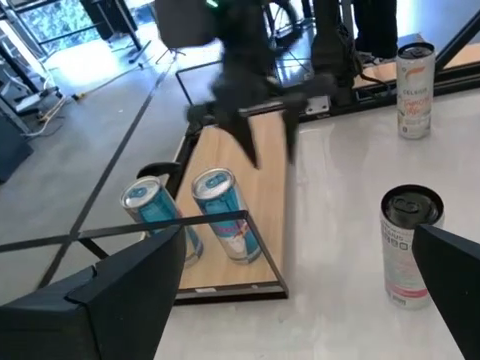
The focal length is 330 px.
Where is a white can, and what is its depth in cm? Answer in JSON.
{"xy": [417, 54], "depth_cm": 50.4}
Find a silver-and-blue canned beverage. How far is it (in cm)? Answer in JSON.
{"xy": [214, 186], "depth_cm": 36.7}
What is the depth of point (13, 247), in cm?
198.0
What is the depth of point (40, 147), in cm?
310.2
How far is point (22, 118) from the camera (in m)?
3.431
